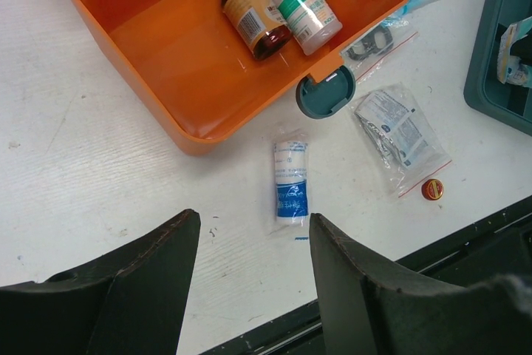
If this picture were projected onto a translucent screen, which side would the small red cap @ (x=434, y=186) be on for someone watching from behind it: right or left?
left
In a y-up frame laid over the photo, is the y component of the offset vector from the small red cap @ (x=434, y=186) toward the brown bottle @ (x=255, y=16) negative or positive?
positive
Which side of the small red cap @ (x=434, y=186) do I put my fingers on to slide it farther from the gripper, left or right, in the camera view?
left
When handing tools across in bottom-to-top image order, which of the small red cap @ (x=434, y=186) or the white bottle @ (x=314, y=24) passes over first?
the small red cap
